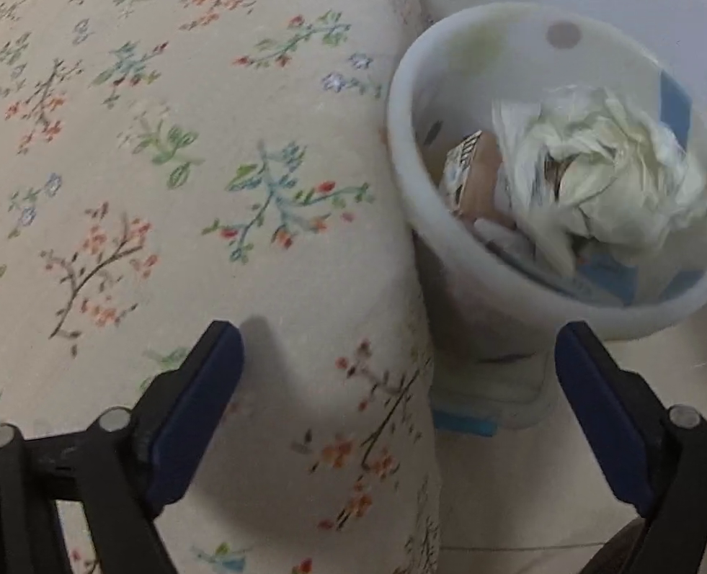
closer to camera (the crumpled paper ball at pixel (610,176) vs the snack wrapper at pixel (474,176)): the crumpled paper ball
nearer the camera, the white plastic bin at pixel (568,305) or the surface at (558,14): the white plastic bin at pixel (568,305)
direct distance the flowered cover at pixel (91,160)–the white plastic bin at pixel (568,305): 8 inches
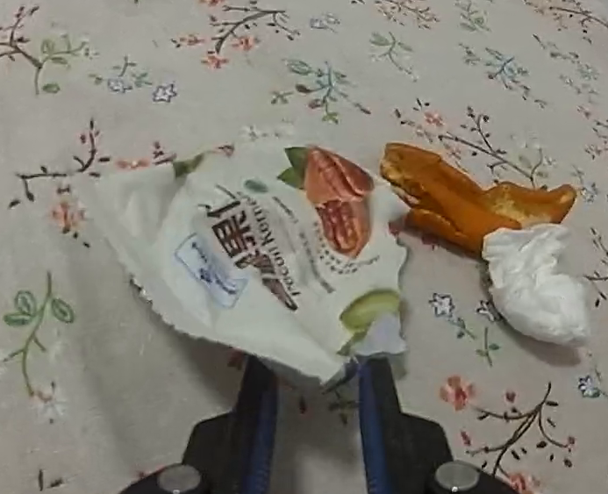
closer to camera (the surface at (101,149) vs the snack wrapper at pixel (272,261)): the snack wrapper at pixel (272,261)
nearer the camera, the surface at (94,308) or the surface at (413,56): the surface at (94,308)
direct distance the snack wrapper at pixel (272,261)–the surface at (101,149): 3 inches
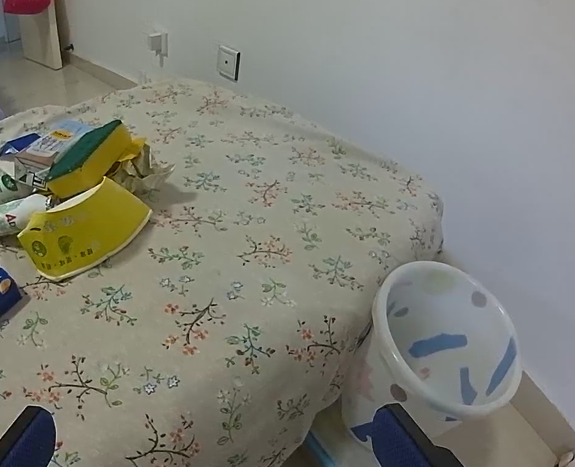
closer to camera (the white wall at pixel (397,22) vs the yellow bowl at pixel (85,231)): the yellow bowl
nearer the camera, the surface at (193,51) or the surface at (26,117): the surface at (26,117)
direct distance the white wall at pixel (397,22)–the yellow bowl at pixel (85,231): 25 inches
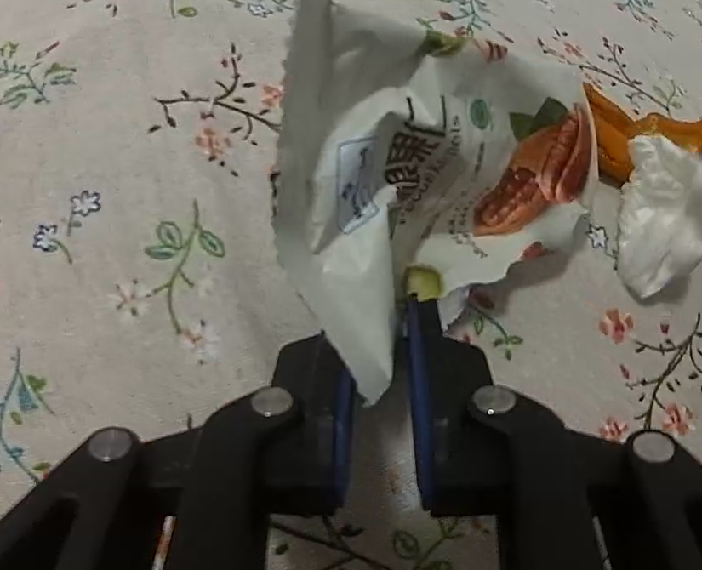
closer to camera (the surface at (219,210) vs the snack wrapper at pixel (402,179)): the snack wrapper at pixel (402,179)
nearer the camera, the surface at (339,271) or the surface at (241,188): the surface at (339,271)
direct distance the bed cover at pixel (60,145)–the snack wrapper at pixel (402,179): 4 inches
